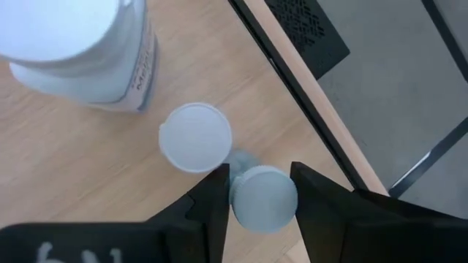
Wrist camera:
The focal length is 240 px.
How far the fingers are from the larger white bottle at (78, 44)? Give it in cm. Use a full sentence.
The separation between the fingertips and the larger white bottle at (78, 44) measures 8.2 centimetres.

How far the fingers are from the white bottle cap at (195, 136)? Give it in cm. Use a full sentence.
The separation between the fingertips and the white bottle cap at (195, 136) measures 3.7 centimetres.

